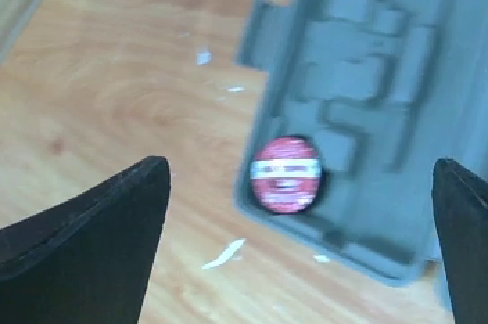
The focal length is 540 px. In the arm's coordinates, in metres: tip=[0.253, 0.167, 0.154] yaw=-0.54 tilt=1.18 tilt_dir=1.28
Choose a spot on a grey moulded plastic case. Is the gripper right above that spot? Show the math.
Grey moulded plastic case: at (370, 57)
Going straight down, the gripper lands at: (456, 202)
Offset right in the image ≈ -0.035 m
Offset up in the image ≈ 0.077 m
Image right, in the arm's axes = (cos(yaw), sin(yaw)) = (cos(-0.54), sin(-0.54)) = (0.858, -0.514)
Image up, in the arm's axes = (-sin(yaw), cos(yaw)) = (0.514, 0.858)
Move = offset right · image right + offset up · image up = -0.035 · (0.858, -0.514) + 0.077 · (0.514, 0.858) = (0.010, 0.084) m
New position = tip + move = (0.253, 0.167) + (0.010, 0.084) = (0.263, 0.251) m
Distance to move = √(0.010² + 0.084²) = 0.085 m
Lined up (within 0.02 m)? 0.085 ≥ 0.02, so no
